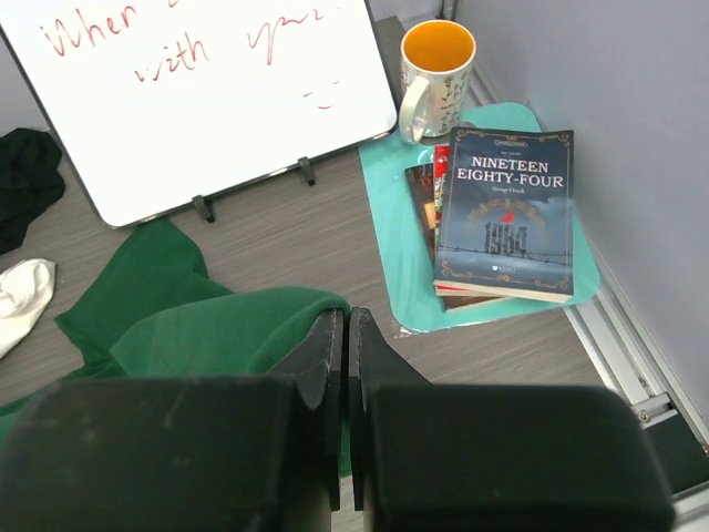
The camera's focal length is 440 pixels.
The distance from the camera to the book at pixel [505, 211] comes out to 20 inches.
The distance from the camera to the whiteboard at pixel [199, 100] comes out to 21 inches.
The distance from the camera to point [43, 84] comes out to 20 inches.
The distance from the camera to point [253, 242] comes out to 22 inches.
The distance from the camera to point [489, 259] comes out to 19 inches.
